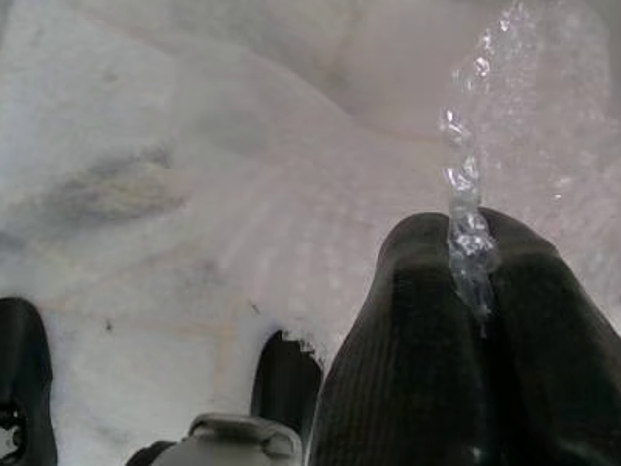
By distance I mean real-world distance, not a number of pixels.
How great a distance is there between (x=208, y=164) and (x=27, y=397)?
0.994 feet

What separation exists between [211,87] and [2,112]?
0.785 ft

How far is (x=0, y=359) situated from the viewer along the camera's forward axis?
686 millimetres

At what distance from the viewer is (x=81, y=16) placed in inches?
29.13

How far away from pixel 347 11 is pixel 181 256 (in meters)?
0.34

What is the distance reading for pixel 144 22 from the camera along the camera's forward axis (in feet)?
2.41

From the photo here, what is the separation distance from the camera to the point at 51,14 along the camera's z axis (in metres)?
0.74

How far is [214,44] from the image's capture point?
0.73 metres

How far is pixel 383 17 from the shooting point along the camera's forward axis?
0.72 meters

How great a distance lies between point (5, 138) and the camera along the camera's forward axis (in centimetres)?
73.5

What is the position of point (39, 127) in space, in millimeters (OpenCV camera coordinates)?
(-308, -121, 734)

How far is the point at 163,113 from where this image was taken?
72.7 cm

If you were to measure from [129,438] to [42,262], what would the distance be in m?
0.22

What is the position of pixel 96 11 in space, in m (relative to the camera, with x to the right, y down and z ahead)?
(-0.250, -0.260, 0.739)

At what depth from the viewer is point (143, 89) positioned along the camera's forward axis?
730 millimetres

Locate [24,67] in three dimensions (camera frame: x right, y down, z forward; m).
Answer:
(-0.330, -0.192, 0.739)

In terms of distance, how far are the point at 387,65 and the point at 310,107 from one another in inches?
4.09

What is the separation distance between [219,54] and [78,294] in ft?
1.03
